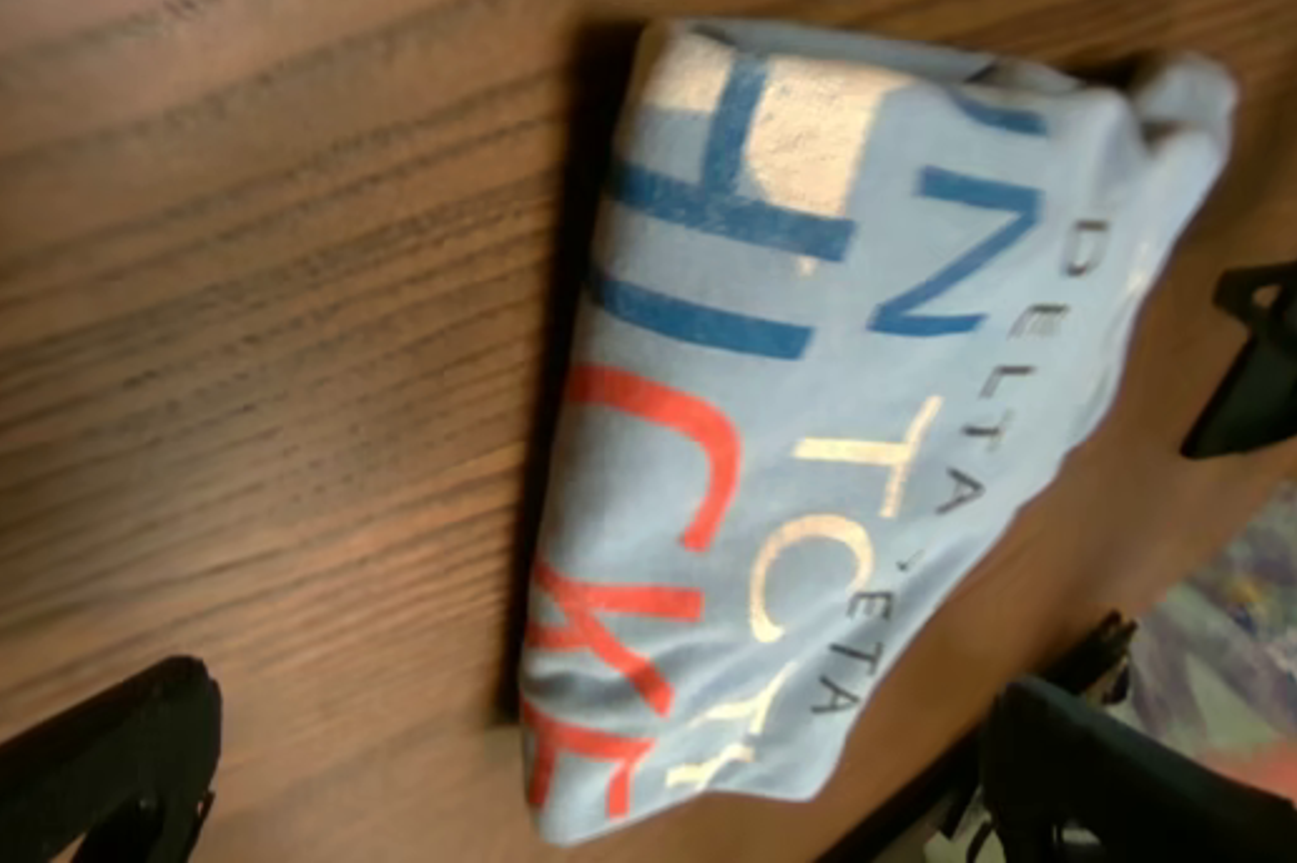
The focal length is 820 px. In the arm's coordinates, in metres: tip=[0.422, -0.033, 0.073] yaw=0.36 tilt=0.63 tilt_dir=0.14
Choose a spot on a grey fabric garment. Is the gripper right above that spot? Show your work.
Grey fabric garment: pixel (896, 209)
Spot straight below the gripper: (344, 392)
Gap right in the picture ≈ 0.097 m
Gap up in the picture ≈ 0.029 m
Picture right, in the arm's axes = (cos(yaw), sin(yaw)) = (cos(0.36), sin(0.36)) = (0.936, 0.352)
Picture up, in the arm's axes = (-sin(yaw), cos(yaw)) = (-0.352, 0.936)
Move = gap right × picture right + gap up × picture up = 0.097 × (0.936, 0.352) + 0.029 × (-0.352, 0.936) = (0.081, 0.061) m
Target = tip + move = (0.422, -0.033) + (0.081, 0.061) = (0.503, 0.028) m
Length of the move = √(0.081² + 0.061²) = 0.101 m
Lined up (within 0.02 m)? 0.101 ≥ 0.02, so no
